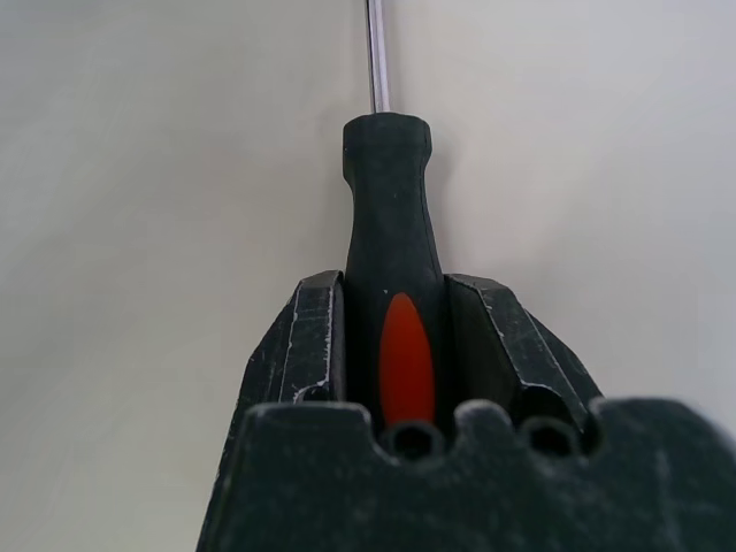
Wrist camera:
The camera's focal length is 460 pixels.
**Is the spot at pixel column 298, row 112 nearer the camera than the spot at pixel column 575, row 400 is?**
No

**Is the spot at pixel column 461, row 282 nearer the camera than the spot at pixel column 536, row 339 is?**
No

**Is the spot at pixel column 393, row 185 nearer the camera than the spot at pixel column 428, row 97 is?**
Yes

